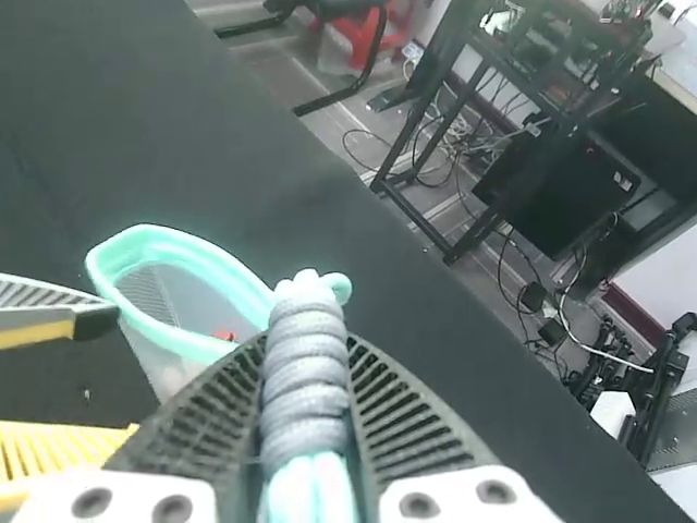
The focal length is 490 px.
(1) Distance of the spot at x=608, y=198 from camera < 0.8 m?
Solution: no
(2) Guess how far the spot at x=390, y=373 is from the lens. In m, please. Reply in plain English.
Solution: The spot at x=390, y=373 sits about 0.10 m away.
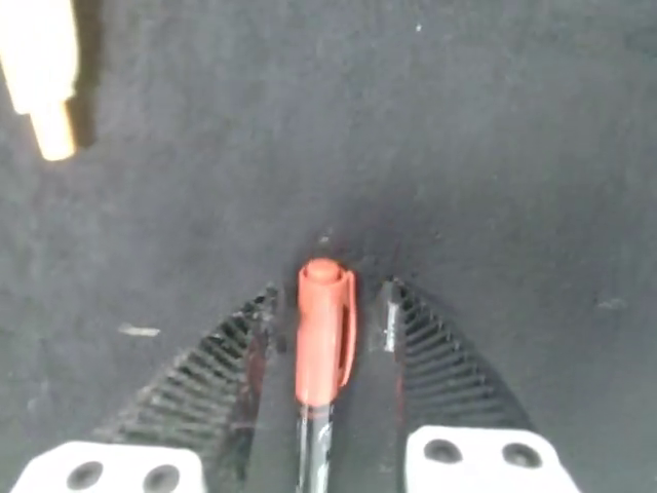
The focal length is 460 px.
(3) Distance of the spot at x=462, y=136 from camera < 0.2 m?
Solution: yes
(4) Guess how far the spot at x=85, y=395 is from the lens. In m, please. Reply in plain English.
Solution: The spot at x=85, y=395 sits about 0.14 m away.
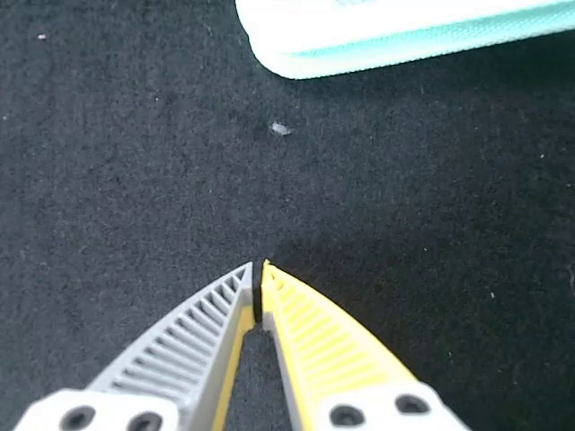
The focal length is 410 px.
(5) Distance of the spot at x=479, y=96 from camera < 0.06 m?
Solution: no
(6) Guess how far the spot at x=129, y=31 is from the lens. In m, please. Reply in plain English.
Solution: The spot at x=129, y=31 sits about 0.15 m away.
